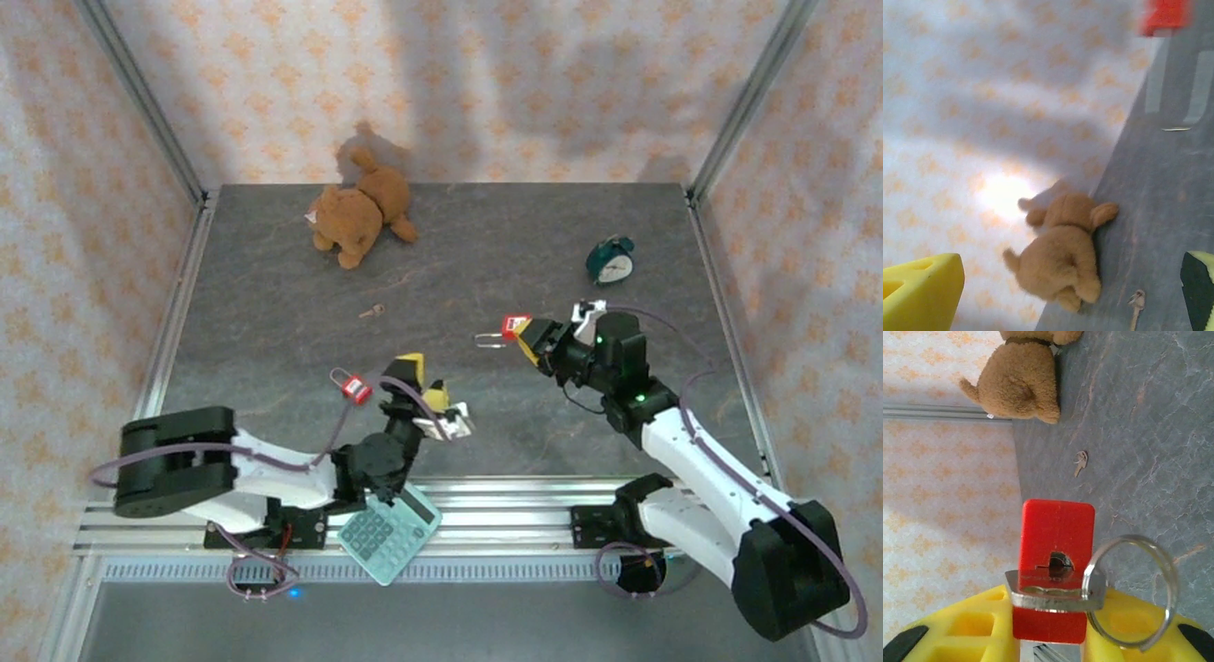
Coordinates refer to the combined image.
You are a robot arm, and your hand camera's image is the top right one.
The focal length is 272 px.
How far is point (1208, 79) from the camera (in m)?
0.396
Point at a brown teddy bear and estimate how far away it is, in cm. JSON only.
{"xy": [1061, 255], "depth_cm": 46.9}
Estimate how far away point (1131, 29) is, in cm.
65.1
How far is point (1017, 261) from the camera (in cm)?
48.1
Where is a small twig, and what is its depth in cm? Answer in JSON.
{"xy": [1135, 303], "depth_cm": 35.2}
